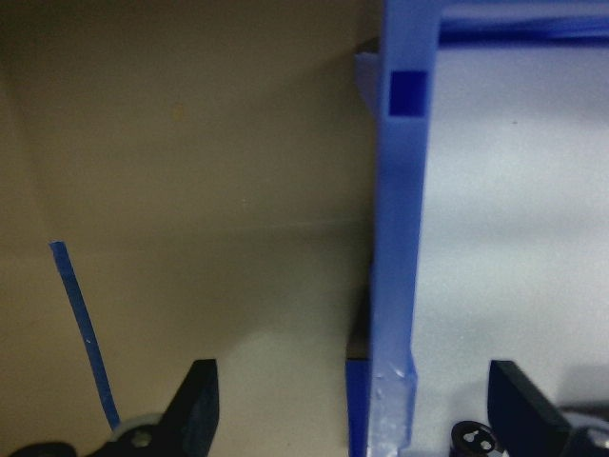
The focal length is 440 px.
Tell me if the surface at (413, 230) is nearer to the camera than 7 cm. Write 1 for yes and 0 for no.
0
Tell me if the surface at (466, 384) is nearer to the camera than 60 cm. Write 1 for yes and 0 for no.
1
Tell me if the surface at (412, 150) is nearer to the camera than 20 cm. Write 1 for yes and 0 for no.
1
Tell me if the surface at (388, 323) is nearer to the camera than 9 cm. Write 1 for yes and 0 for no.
0
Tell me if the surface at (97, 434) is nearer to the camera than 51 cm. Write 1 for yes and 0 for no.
1
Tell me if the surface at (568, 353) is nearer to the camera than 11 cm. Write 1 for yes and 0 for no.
0
